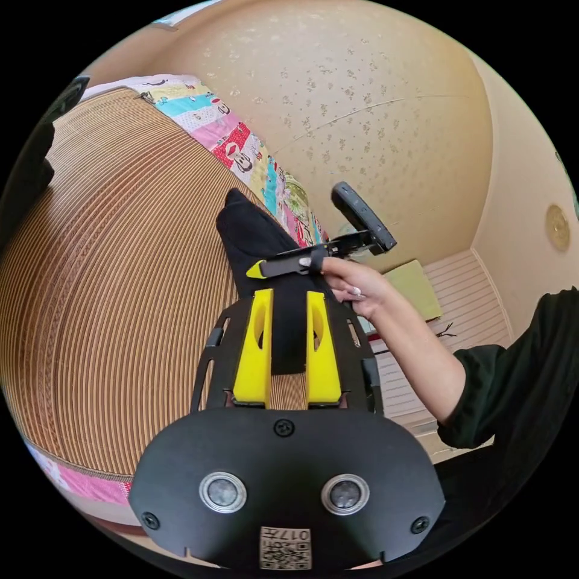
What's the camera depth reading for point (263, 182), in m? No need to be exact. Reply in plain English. In camera coordinates, point (263, 182) has a depth of 0.8 metres.
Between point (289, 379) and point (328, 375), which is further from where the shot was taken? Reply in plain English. Looking at point (328, 375) and point (289, 379), the one further back is point (289, 379).
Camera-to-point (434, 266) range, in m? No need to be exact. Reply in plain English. By my estimate, point (434, 266) is 2.6 metres from the camera.
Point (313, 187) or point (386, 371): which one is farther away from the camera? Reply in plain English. As for point (313, 187) and point (386, 371), the farther away is point (386, 371).
